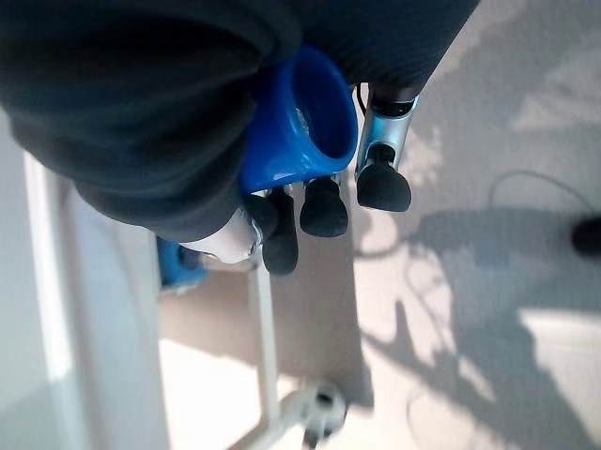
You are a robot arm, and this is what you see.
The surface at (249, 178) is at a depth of 96 millimeters.
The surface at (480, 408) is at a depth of 545 millimeters.
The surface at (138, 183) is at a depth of 59 millimeters.
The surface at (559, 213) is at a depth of 461 millimeters.
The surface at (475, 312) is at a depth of 536 millimeters.
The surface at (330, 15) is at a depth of 73 millimeters.
